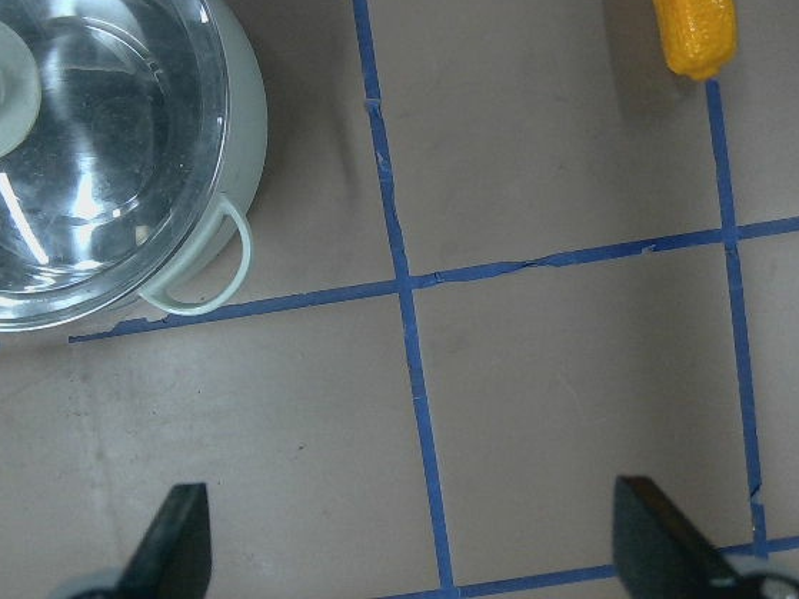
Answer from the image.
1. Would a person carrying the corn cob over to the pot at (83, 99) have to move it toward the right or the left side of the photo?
Left.
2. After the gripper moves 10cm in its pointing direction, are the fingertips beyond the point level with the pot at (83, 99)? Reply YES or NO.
NO.
